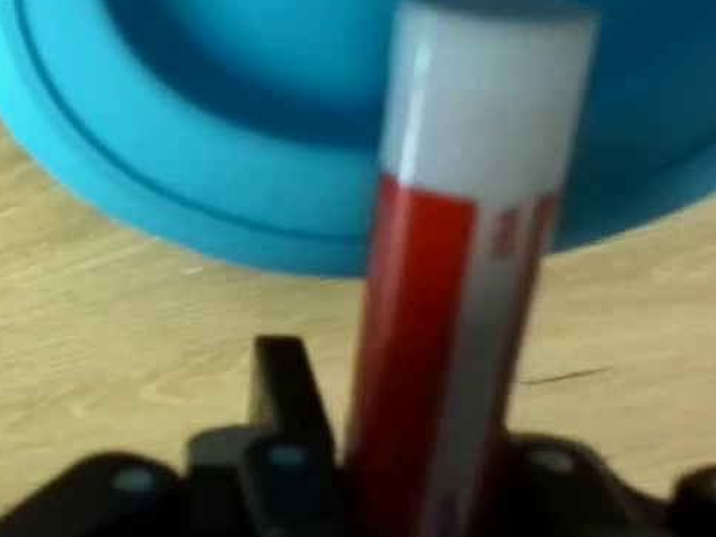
How far is the marker @ (433, 329) from where the picture was taken?
[1] 48 centimeters
[2] 24 centimeters
[3] 12 centimeters
Answer:
3
How far is the point at (562, 226) from where the picture was taken?
[1] 59 centimeters
[2] 7 centimeters
[3] 15 centimeters
[4] 30 centimeters
Answer:
3
How far is the point at (392, 467) from where the picture was taken?
[1] 9 centimeters
[2] 13 centimeters
Answer:
2
How far is the point at (43, 28) from where the picture was taken?
[1] 12 centimeters
[2] 8 centimeters
[3] 5 centimeters
[4] 18 centimeters
Answer:
1
How far is the point at (612, 501) from where the picture was taken?
[1] 18 centimeters
[2] 13 centimeters
Answer:
2
How far is the point at (483, 465) from where the picture was taken?
[1] 20 centimeters
[2] 13 centimeters
[3] 32 centimeters
Answer:
2
what is distance of the point at (166, 112) to the camera
[1] 4 centimeters
[2] 13 centimeters
[3] 24 centimeters
[4] 8 centimeters
Answer:
2
